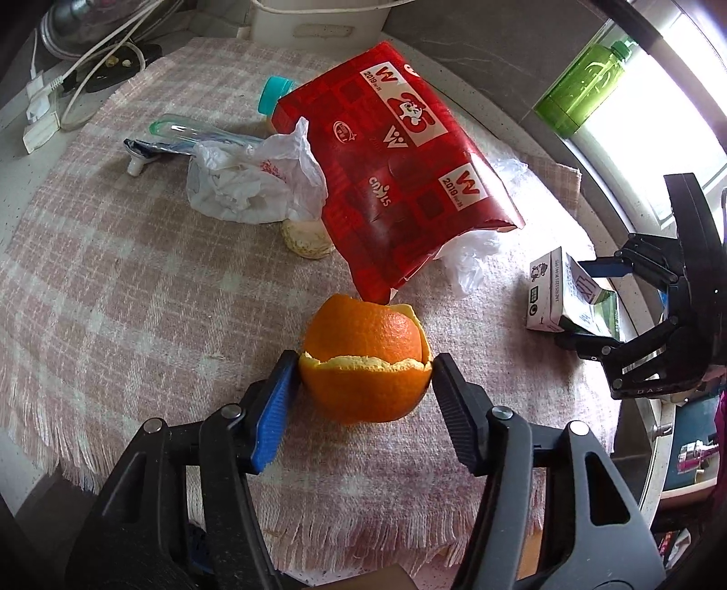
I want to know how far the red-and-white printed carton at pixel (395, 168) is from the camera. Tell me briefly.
The camera is 0.115m from the red-and-white printed carton at pixel (395, 168).
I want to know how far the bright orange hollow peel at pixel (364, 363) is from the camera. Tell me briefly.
The camera is 0.094m from the bright orange hollow peel at pixel (364, 363).
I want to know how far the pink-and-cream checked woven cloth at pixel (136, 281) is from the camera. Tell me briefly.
The camera is 0.121m from the pink-and-cream checked woven cloth at pixel (136, 281).
